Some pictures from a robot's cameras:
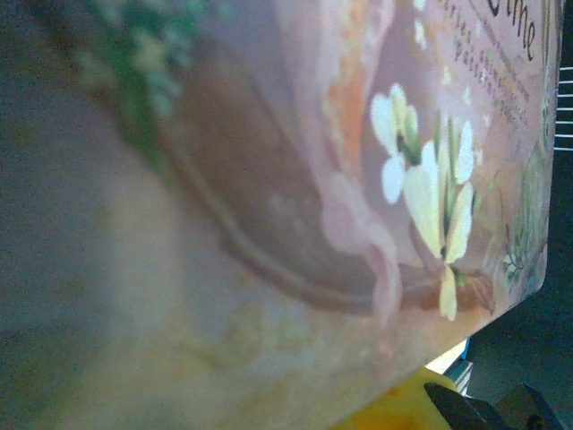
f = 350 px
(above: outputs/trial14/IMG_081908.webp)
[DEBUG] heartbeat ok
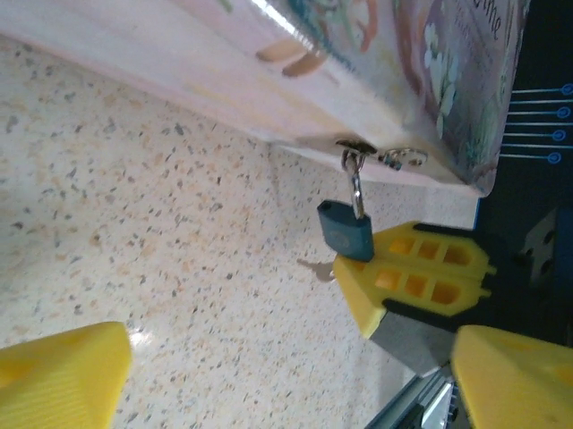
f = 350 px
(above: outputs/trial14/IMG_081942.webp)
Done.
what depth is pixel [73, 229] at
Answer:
11.5 cm
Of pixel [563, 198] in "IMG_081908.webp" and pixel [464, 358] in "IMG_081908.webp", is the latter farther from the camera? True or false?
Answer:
true
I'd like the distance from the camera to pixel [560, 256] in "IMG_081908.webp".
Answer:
50.7 cm
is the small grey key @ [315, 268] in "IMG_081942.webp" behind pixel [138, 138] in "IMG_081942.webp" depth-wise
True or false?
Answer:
true
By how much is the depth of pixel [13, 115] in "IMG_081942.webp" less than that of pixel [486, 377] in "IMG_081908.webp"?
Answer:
48.1 cm
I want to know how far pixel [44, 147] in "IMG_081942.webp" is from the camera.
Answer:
10.5 cm
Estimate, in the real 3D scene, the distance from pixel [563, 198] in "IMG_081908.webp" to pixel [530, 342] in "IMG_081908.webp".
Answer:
22.5 cm
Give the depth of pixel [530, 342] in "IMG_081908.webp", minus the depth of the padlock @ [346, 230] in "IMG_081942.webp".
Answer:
38.6 cm
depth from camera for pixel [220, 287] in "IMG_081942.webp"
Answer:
17.0 cm
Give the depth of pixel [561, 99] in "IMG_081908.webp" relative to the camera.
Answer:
49.6 cm
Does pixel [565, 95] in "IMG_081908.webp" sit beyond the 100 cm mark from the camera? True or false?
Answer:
false
